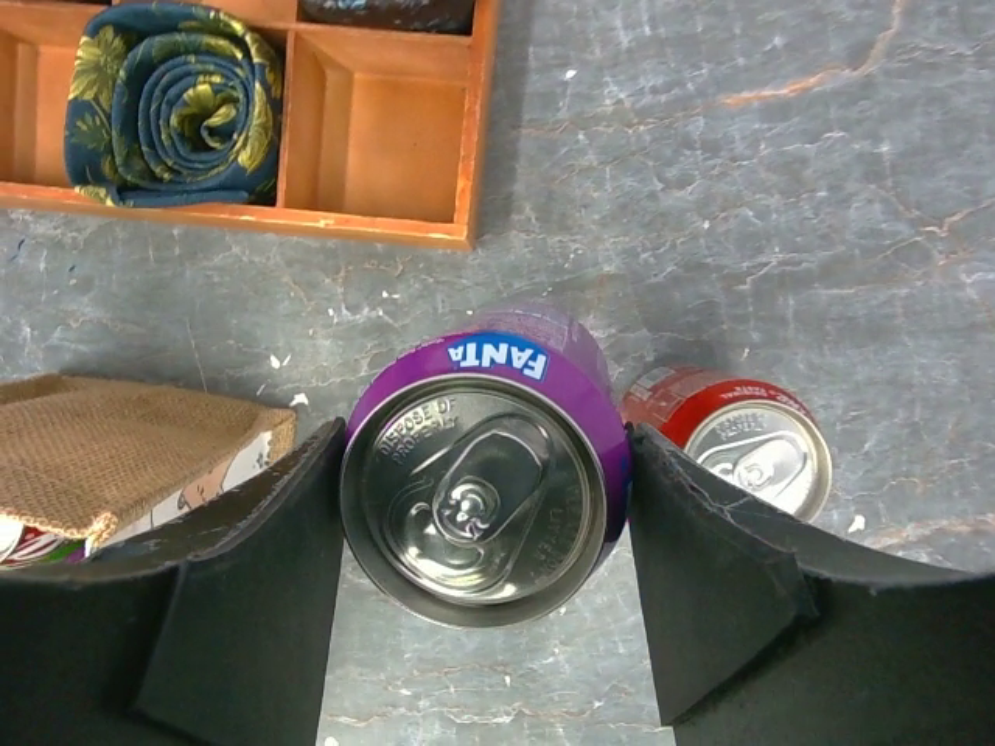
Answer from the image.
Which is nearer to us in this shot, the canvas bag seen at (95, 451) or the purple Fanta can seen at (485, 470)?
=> the purple Fanta can
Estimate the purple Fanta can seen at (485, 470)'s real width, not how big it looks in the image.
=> 6.0cm
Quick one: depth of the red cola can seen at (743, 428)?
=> 21.5cm
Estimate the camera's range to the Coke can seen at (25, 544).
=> 23.1cm
